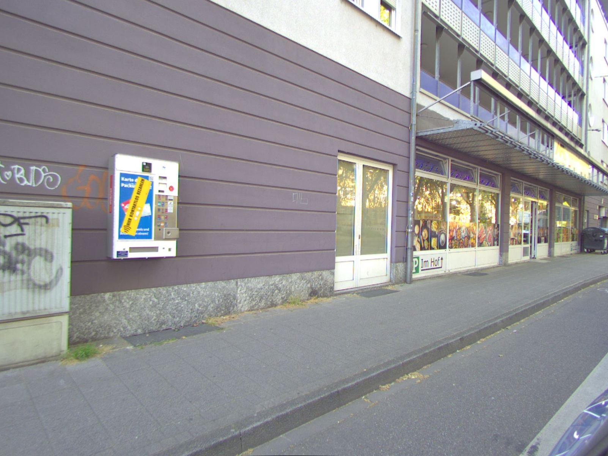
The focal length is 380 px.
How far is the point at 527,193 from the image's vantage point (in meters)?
14.7

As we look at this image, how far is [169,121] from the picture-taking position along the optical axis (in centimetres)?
439

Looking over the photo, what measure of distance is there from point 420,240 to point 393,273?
4.39 feet

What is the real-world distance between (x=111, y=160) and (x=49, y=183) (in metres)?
0.61

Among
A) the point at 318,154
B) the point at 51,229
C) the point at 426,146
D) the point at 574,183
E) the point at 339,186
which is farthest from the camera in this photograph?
the point at 574,183

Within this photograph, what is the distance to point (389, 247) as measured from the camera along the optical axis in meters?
7.99

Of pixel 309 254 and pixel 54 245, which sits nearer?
pixel 54 245

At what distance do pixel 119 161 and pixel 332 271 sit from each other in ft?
12.8

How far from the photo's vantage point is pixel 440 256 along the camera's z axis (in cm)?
962

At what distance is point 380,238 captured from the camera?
25.8 ft

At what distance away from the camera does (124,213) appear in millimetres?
3777

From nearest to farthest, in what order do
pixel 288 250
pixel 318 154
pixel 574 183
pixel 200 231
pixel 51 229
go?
pixel 51 229
pixel 200 231
pixel 288 250
pixel 318 154
pixel 574 183

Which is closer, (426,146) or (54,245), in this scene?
(54,245)

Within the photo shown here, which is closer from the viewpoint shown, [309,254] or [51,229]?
[51,229]

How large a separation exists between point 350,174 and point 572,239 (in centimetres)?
1879

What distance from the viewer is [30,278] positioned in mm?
3179

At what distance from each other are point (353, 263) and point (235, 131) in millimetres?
3364

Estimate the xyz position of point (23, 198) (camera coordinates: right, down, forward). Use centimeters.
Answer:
(-246, -25, 324)

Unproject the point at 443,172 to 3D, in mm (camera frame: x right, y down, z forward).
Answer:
(3541, -1363, 9683)

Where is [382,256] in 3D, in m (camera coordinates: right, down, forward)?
(1.63, 0.57, 7.83)

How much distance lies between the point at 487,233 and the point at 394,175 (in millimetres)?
5514

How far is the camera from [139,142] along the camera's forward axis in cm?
415

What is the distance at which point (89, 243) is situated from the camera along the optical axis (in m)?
3.81
